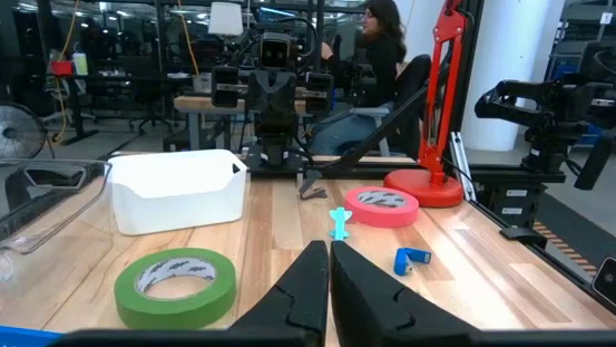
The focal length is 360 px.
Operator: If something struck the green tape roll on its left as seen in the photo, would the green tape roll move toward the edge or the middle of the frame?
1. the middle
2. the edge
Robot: 1. the middle
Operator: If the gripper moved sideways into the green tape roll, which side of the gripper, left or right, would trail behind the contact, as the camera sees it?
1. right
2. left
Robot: 1. right
